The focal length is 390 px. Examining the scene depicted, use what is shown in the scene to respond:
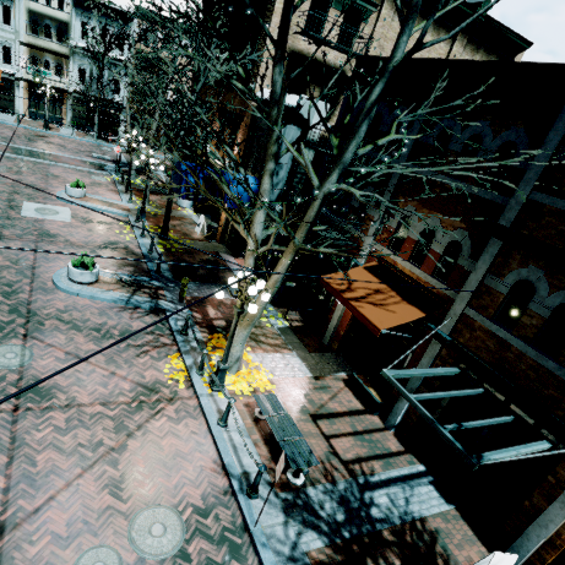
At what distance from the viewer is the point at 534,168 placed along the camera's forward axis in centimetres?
871

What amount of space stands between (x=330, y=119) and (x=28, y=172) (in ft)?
59.2

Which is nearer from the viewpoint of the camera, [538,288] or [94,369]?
[538,288]

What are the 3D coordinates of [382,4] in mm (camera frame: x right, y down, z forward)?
(4500, -12613, 19559)

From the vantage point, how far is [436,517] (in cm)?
898

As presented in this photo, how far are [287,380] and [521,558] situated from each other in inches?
267

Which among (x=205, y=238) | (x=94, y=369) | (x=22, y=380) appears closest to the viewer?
(x=22, y=380)

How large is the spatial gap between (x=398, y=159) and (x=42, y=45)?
3879 cm

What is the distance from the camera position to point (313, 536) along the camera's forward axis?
749 cm

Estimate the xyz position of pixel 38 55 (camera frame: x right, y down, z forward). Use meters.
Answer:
(-22.41, -20.53, 36.23)

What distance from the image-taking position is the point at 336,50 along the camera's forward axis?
19.5 meters

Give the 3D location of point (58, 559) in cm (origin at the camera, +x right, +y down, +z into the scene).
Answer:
(-366, 453, 578)

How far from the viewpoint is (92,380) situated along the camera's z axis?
9597mm

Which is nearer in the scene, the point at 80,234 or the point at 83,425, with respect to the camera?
the point at 83,425

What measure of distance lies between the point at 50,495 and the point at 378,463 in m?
7.55

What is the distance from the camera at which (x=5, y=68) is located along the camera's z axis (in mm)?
35477

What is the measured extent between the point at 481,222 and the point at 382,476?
6.79m

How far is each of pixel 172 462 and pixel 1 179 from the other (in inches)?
806

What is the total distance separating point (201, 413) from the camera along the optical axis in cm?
976

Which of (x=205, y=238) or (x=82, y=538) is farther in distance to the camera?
(x=205, y=238)

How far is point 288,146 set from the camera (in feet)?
27.8

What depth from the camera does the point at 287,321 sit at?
1558 cm

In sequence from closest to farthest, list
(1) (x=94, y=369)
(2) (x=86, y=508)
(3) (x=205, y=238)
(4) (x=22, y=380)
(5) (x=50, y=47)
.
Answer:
(2) (x=86, y=508) → (4) (x=22, y=380) → (1) (x=94, y=369) → (3) (x=205, y=238) → (5) (x=50, y=47)
